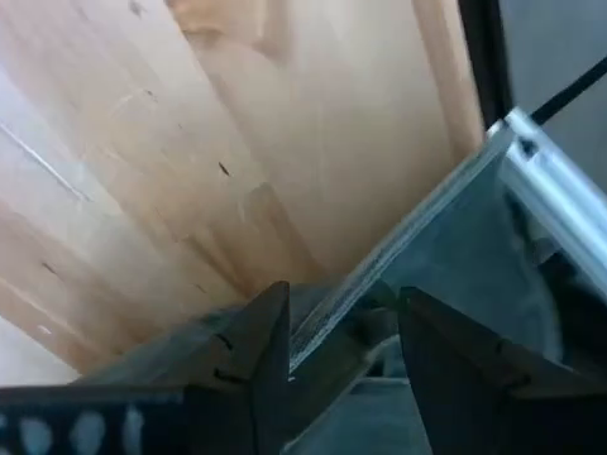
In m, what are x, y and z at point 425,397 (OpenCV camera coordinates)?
(0.026, 0.037, 0.087)

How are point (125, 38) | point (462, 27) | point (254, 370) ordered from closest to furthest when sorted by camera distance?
point (254, 370) → point (125, 38) → point (462, 27)

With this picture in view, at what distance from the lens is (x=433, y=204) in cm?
16.6

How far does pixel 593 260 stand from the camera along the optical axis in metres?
0.176

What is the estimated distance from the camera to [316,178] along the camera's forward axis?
15.5 cm

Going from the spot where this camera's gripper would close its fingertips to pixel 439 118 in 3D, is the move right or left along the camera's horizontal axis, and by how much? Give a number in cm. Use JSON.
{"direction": "right", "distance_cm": 4.5}

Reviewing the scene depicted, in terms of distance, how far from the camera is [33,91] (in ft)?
0.347

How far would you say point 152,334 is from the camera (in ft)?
0.482

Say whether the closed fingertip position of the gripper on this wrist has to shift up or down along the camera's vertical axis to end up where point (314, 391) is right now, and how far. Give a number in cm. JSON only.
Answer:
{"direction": "down", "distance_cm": 4.6}

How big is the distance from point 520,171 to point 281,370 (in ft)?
0.489

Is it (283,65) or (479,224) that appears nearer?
(283,65)

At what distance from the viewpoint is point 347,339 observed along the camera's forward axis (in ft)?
0.553

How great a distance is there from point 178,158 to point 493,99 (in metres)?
0.140

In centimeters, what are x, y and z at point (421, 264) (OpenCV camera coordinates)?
(5.1, 1.6, 17.6)

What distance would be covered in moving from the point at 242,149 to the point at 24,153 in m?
0.061

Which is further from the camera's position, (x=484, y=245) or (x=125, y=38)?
(x=484, y=245)

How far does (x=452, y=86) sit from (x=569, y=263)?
102 mm

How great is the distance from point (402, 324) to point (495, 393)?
4.0 cm

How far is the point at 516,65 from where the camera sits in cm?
18.2

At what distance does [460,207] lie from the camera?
17.8 cm

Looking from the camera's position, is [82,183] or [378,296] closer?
[82,183]

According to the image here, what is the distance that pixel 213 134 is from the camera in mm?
131

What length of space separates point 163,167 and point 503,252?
16.0cm

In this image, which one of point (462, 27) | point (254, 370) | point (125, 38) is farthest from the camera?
point (462, 27)

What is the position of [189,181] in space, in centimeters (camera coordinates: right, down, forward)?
(-3.7, -1.5, 13.3)

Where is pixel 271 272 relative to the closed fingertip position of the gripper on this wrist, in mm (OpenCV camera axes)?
(-25, -3, 52)

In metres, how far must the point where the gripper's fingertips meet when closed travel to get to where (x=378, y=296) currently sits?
0.064
